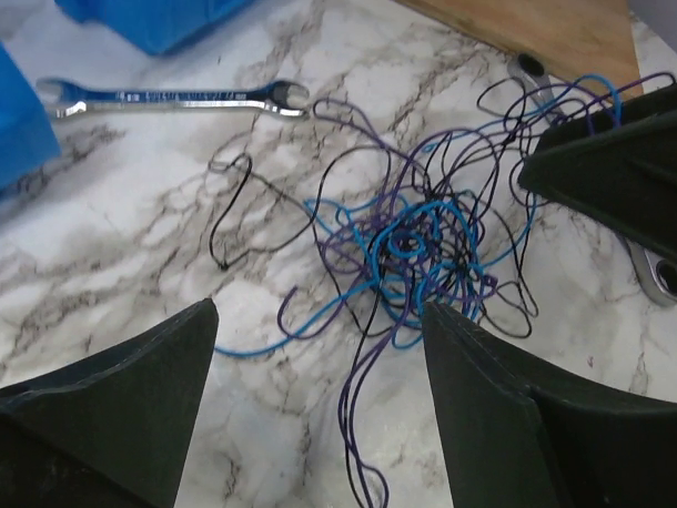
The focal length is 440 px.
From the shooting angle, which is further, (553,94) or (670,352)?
(553,94)

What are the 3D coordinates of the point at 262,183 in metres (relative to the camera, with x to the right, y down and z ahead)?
(-0.043, -0.039, 0.245)

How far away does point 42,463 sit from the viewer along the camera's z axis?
0.061 meters

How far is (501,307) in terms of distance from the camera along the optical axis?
260mm

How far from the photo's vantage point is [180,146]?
0.238 meters

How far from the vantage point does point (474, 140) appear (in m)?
0.316

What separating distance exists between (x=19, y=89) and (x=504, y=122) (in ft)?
0.994

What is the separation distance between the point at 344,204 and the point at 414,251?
58mm

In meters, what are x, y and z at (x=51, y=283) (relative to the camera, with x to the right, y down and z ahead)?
(-0.126, 0.013, 0.190)

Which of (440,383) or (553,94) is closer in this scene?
(440,383)

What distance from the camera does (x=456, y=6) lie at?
360mm

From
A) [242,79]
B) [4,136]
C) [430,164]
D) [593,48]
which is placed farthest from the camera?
[593,48]

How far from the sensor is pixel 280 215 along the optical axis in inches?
9.43

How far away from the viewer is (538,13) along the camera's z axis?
39.7 centimetres

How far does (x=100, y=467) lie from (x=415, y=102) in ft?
0.969

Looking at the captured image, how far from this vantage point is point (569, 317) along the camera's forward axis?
274 mm

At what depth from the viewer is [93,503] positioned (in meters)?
0.074

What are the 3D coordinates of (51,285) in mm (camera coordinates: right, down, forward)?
(-126, 14, 189)

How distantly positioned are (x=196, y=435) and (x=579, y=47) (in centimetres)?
44.2

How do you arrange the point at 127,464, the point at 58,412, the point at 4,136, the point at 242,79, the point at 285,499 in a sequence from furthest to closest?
the point at 242,79
the point at 285,499
the point at 4,136
the point at 127,464
the point at 58,412

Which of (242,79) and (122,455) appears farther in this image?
(242,79)

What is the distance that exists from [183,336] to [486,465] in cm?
7.9

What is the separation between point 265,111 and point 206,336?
17.4 cm
